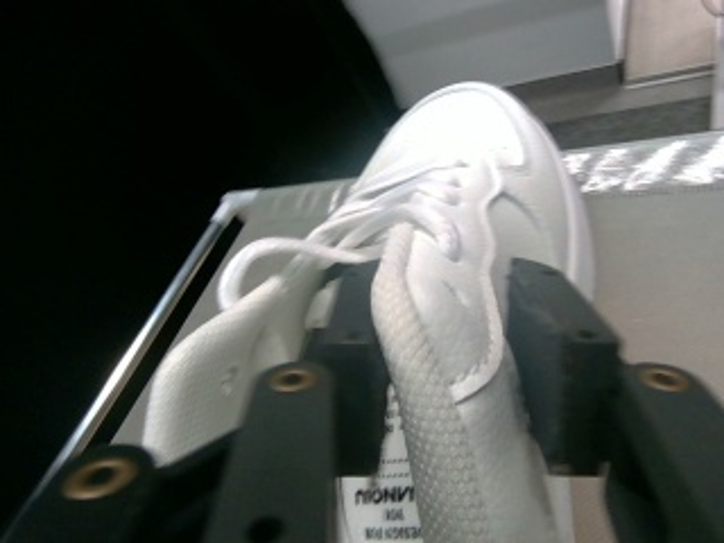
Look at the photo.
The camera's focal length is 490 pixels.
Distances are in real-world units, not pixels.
<question>Tell me the distance between point x=555, y=89 and point x=394, y=48. Reply in plain English.</question>
<answer>21.3 inches or so.</answer>
<question>Tell me the distance between point x=652, y=410 and point x=688, y=222. Reply in plain English.</question>
<answer>5.8 inches or so.</answer>
<question>Tell me the distance between point x=469, y=480 and point x=632, y=175. Reply in plain English.</question>
<answer>6.7 inches or so.</answer>
